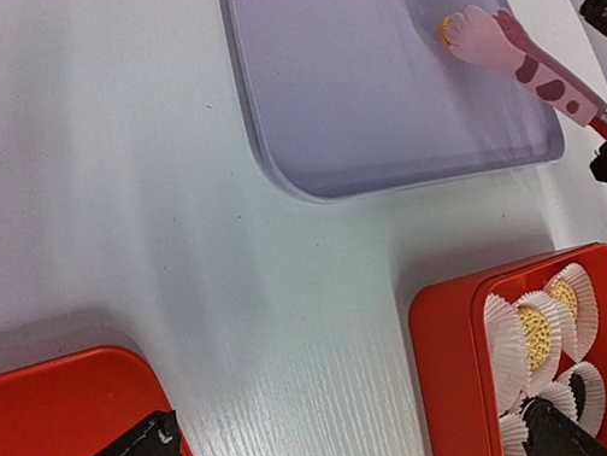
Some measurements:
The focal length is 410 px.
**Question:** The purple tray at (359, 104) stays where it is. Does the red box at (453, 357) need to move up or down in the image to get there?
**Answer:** up

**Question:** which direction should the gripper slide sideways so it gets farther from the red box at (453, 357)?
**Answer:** left

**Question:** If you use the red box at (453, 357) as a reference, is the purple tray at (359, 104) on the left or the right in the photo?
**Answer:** left

